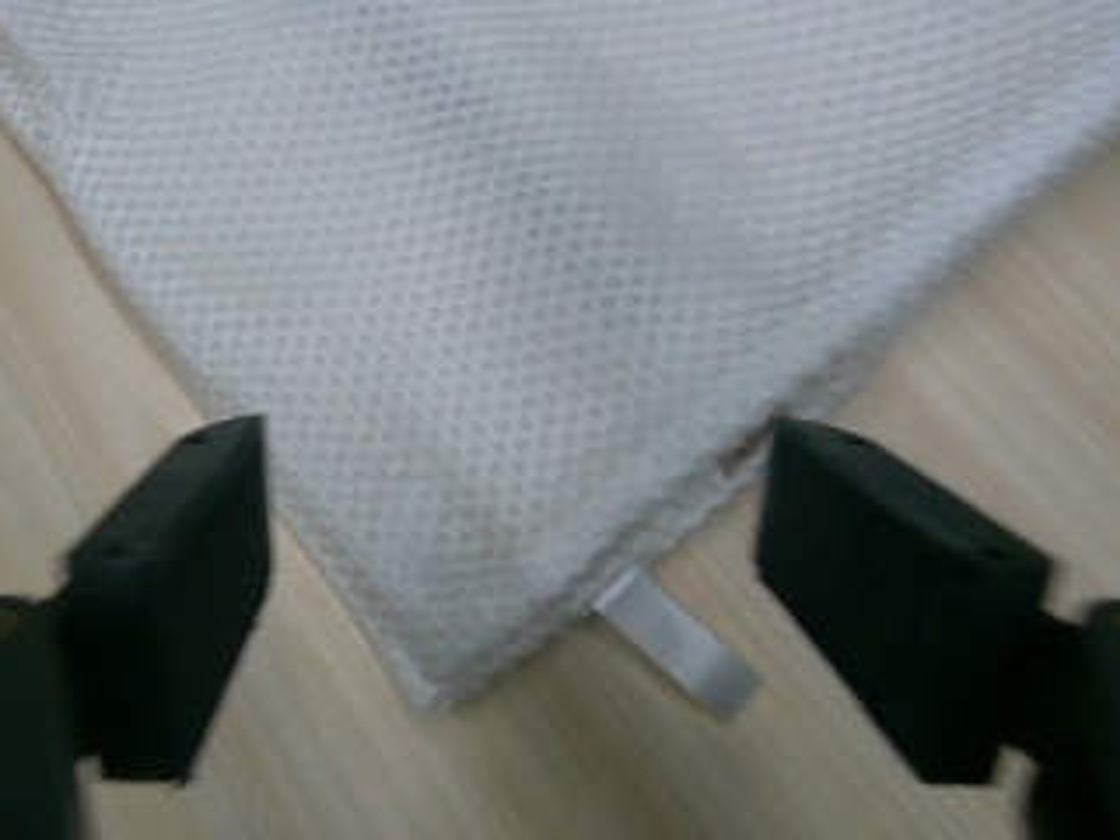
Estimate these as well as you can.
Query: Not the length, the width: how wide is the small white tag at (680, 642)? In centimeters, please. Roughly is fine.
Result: 1 centimeter
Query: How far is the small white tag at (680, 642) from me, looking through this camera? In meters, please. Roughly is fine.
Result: 0.14 meters
